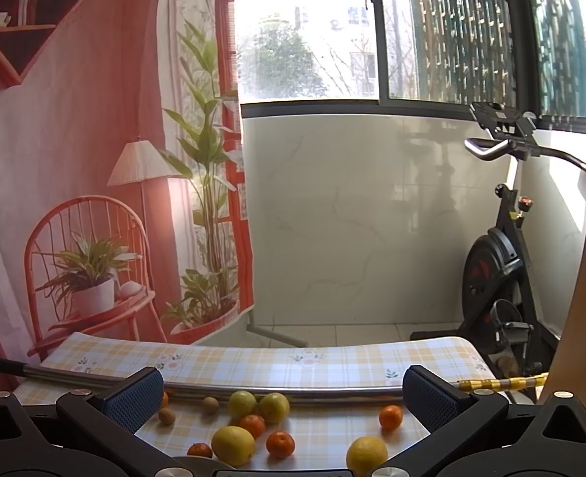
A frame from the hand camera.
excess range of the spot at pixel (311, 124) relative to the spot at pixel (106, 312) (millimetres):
557
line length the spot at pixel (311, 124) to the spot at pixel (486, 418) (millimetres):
1535
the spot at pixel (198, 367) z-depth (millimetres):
663
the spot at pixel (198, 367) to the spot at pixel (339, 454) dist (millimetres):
336
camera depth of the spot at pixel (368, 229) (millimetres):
1614
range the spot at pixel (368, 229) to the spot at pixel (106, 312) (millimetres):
1121
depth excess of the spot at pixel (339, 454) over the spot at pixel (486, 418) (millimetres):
373
